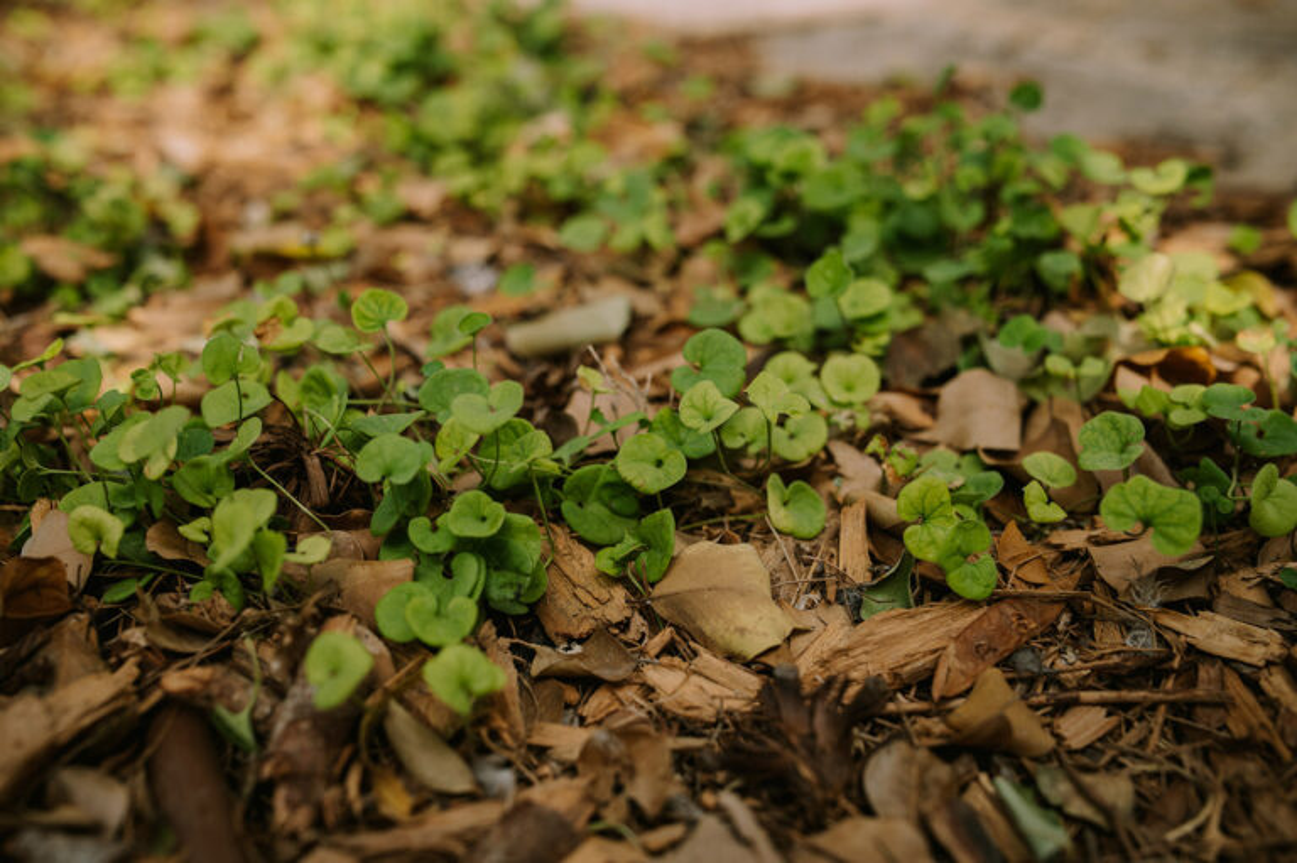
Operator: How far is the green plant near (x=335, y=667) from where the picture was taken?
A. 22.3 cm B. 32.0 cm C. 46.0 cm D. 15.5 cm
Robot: A.
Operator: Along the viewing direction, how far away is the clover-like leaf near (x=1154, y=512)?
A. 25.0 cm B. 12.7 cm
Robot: A.
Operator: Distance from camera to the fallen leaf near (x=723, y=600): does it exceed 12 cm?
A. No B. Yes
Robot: B.
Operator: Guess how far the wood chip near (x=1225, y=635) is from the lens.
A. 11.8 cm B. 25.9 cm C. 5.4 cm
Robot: B.
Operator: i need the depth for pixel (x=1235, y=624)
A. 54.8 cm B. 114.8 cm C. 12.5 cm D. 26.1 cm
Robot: D.
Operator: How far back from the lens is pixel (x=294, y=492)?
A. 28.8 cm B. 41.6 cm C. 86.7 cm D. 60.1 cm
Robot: A.
